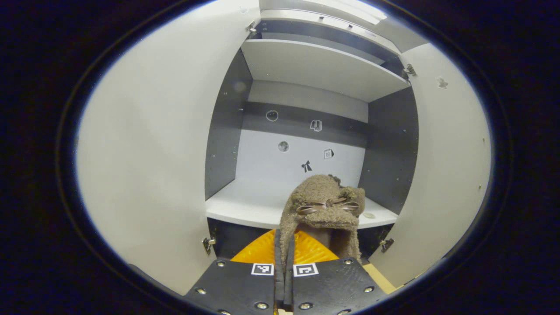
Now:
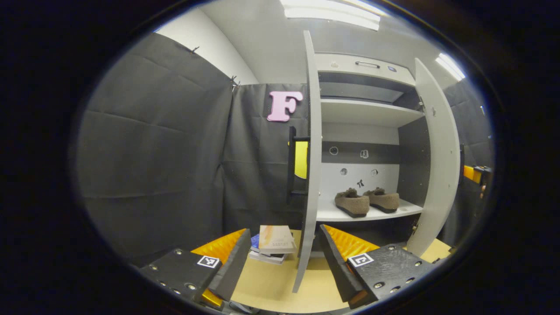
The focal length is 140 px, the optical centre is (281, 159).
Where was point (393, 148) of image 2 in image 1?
[358, 126]
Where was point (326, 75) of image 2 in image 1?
[279, 25]
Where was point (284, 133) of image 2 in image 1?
hidden
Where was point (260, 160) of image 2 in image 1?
hidden
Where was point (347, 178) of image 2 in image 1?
[288, 157]
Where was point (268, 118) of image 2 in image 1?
hidden
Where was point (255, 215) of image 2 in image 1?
hidden
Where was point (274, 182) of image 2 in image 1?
hidden
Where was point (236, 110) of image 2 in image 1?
hidden
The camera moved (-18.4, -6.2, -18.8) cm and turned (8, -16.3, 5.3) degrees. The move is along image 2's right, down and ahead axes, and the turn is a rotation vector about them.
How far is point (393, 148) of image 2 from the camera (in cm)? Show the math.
In image 1: (358, 126)
Lens distortion: too large to triangulate
Depth by eye ~ 61.7 cm
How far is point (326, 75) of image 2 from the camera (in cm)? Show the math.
In image 1: (279, 25)
Lens distortion: too large to triangulate
Depth by eye ~ 49.8 cm
